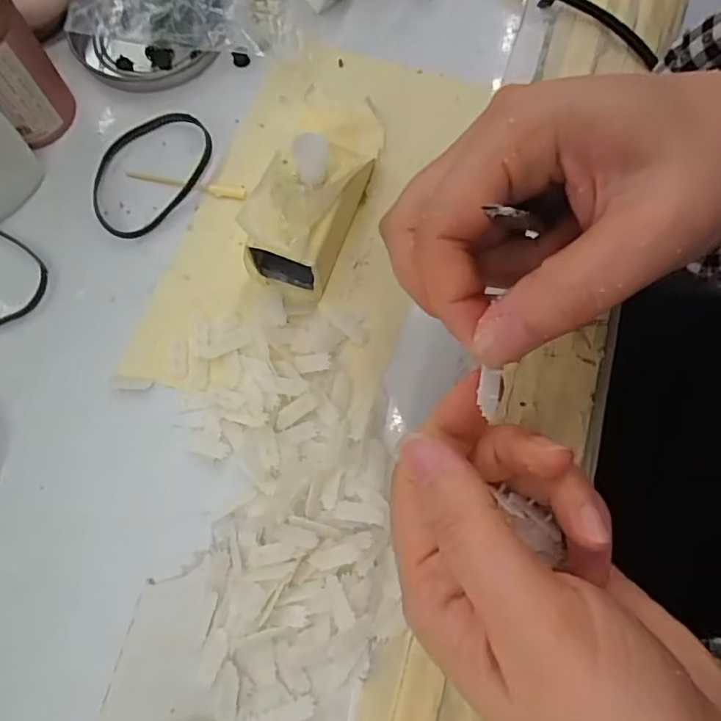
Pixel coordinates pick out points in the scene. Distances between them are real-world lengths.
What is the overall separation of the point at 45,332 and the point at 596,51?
299 millimetres

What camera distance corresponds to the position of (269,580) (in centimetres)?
20.4

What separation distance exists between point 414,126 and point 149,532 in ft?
0.730

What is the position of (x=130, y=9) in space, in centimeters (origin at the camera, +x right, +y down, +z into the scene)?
(-11.4, -17.3, 27.8)

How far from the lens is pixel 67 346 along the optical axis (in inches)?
9.64

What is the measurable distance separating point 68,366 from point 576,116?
0.215 metres

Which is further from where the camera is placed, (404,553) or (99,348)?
(99,348)

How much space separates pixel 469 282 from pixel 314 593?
0.124 meters

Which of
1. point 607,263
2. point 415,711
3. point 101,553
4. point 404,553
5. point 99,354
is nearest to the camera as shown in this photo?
point 607,263

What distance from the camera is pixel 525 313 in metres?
0.154

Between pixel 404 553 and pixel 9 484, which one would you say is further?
pixel 9 484

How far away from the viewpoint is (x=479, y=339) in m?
0.159

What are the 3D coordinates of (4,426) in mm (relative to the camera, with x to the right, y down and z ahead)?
(-146, 27, 231)

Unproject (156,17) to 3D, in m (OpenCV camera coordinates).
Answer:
(-0.102, -0.172, 0.282)

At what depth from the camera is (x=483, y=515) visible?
144 mm

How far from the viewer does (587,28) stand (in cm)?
29.4

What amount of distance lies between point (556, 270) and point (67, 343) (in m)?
0.204

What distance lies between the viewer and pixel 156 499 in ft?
0.736

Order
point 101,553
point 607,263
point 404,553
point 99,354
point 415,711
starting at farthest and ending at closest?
point 99,354 → point 101,553 → point 415,711 → point 404,553 → point 607,263

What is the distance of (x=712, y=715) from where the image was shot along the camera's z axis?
0.463 feet

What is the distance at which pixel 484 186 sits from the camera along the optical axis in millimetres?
156

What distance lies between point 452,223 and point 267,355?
0.106 meters
